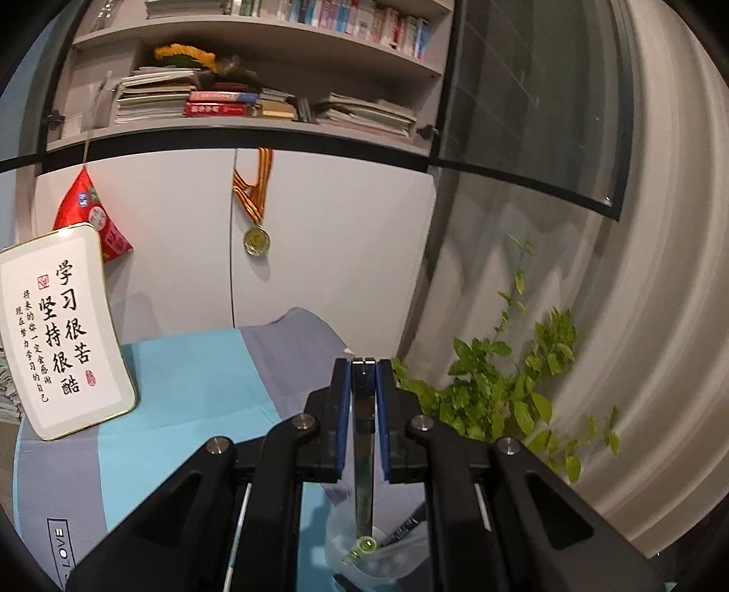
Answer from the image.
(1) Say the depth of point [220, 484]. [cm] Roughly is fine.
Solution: ~5 cm.
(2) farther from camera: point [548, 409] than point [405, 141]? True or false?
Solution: False.
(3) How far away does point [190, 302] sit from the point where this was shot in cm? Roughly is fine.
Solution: ~56 cm.
